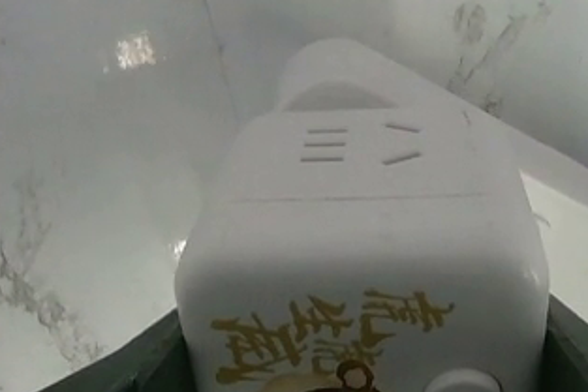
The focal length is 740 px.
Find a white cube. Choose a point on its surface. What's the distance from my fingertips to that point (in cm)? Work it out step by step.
Where the fingertips would meet: at (368, 308), depth ≈ 14.9 cm
White cube: at (363, 327), depth ≈ 10.8 cm
Ahead = object depth - fingertip depth = 10.8 - 14.9 = -4.1 cm
Right of the fingertips ≈ 0.0 cm
Down from the fingertips ≈ -0.2 cm
Straight-line distance = √(ahead² + right² + down²) = √((-4.1)² + 0.0² + (-0.2)²) = 4.1 cm
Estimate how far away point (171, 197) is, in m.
0.19
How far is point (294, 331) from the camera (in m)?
0.11
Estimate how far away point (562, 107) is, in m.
0.26
